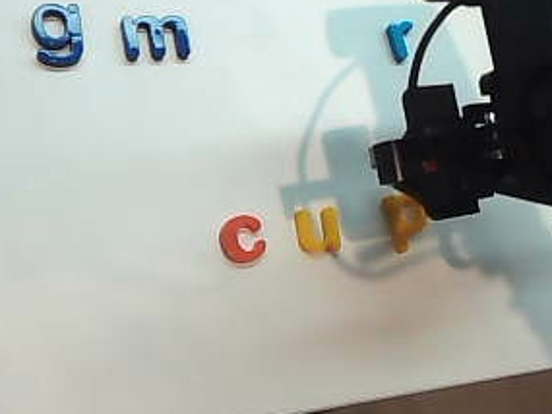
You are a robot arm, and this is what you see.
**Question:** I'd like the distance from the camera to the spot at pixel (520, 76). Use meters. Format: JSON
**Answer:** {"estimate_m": 0.362}

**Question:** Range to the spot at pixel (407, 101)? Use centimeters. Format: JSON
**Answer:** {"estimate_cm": 38.5}

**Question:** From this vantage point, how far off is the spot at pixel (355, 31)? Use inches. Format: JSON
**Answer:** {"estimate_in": 19.9}

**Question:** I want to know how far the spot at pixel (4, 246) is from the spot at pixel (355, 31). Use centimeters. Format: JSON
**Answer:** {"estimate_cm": 22.5}

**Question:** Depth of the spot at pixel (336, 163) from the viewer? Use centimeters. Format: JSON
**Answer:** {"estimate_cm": 48.0}

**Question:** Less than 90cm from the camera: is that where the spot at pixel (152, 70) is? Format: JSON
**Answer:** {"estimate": true}

